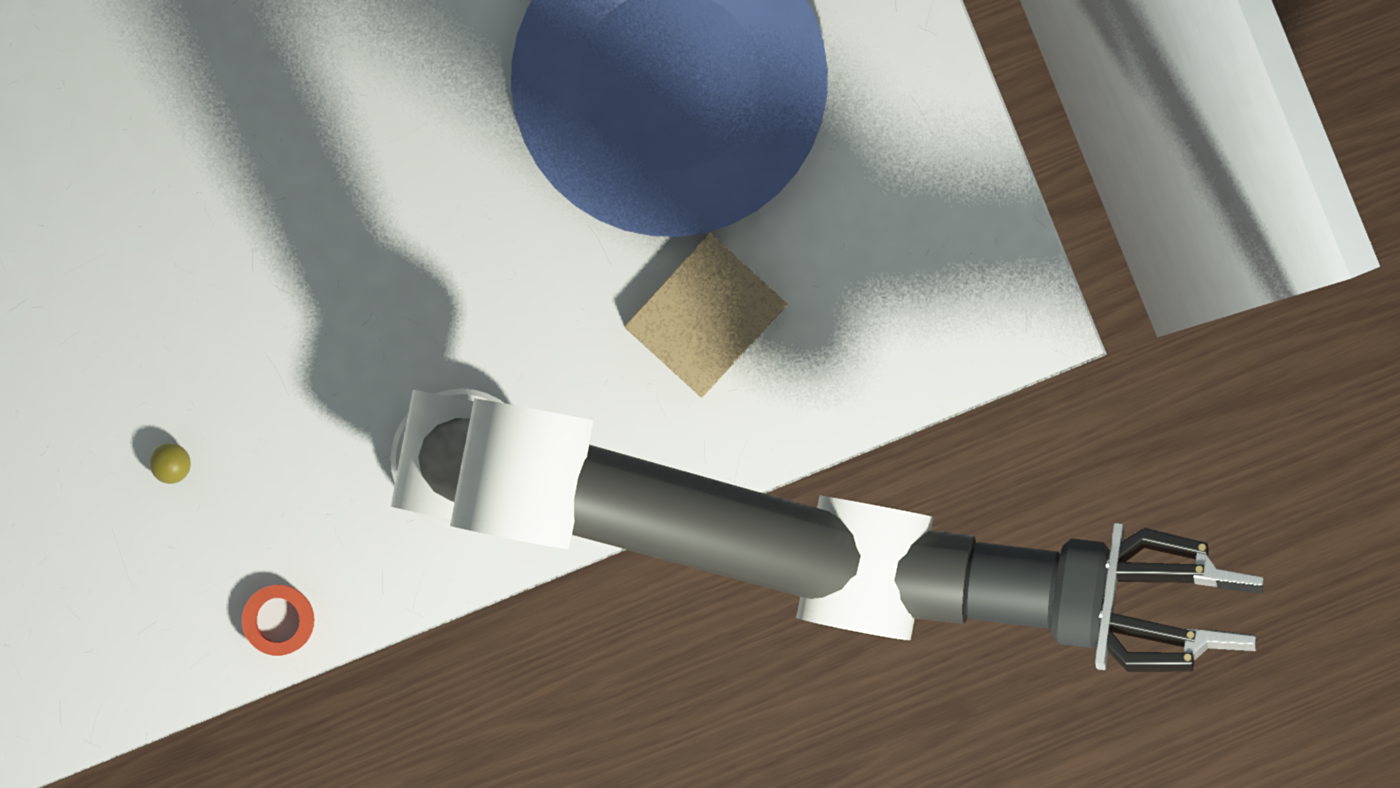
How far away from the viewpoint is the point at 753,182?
3.672 meters

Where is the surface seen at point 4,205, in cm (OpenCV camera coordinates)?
(-50.0, -13.6, 368.5)

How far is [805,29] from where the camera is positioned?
12.047 ft

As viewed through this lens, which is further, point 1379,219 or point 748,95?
point 1379,219

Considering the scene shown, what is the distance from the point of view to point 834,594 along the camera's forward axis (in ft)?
11.046

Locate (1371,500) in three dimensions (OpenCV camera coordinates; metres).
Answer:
(0.606, 0.096, 4.622)

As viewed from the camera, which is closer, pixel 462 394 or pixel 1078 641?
pixel 1078 641

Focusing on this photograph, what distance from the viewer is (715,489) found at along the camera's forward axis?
331.2 centimetres

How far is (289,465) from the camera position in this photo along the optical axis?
368.2cm

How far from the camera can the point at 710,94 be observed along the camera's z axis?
3.683 m

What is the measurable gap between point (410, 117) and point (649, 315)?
226 millimetres

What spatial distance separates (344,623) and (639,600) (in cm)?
96.0

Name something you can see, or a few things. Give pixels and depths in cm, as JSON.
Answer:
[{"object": "ball", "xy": [170, 463], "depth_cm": 365.2}]

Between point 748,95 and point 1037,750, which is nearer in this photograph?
point 748,95

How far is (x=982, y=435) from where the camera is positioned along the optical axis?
15.164ft

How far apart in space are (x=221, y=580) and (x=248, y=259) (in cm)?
23.1

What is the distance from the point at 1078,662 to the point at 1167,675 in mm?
81

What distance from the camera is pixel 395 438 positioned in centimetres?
365.0
